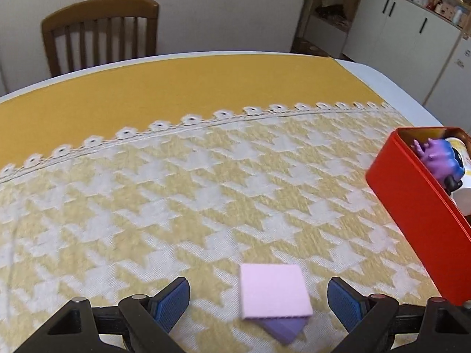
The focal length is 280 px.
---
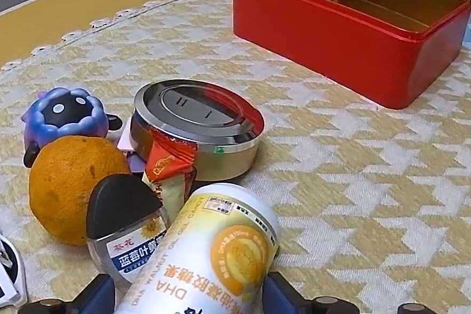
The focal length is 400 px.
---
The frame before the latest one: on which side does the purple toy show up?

right

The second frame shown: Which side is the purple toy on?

left

